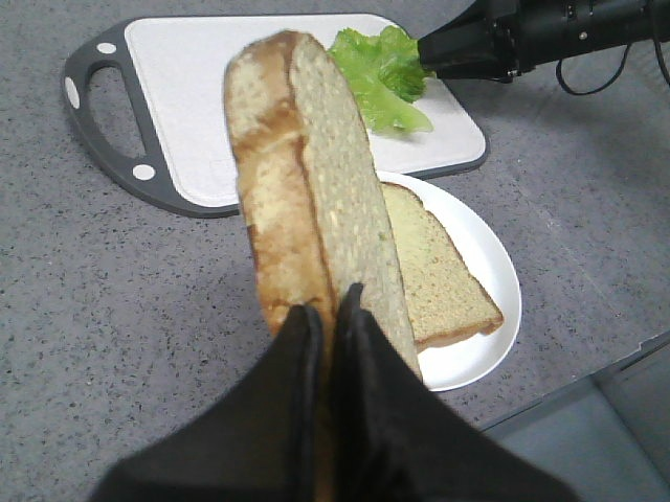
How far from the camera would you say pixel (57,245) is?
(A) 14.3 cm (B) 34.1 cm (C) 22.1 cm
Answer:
(B) 34.1 cm
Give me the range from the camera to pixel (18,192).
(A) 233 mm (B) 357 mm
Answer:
(B) 357 mm
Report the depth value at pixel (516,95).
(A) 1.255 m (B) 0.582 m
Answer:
(B) 0.582 m
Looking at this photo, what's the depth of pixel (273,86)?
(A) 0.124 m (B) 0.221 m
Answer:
(A) 0.124 m
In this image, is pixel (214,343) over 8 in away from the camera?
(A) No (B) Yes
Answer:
(B) Yes
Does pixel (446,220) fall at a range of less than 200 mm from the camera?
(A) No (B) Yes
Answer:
(A) No
